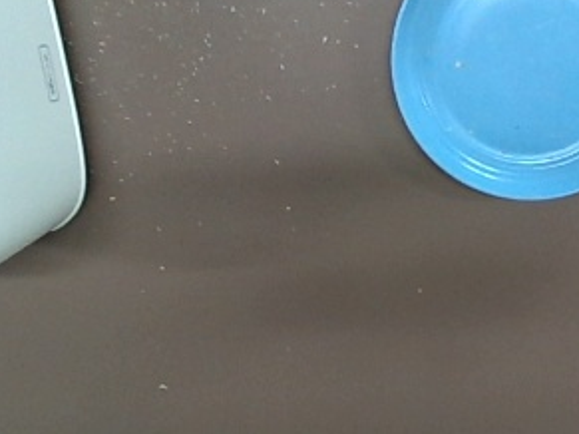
Prompt: Need to know the nearer one: point (114, 375) or point (2, 241). Answer in a sentence.
Response: Point (2, 241) is closest.

Prompt: Need to know the nearer one: point (193, 363) or point (474, 50). Answer in a sentence.
Response: Point (474, 50) is closest.

Prompt: Report the point-to-point distance between point (2, 241) and point (492, 118). Answer in a sentence.
Response: They're about 13 inches apart.

Prompt: Checking: how far is point (273, 34) from my camera right now? Tell me briefly.
Response: About 22 inches from the camera.

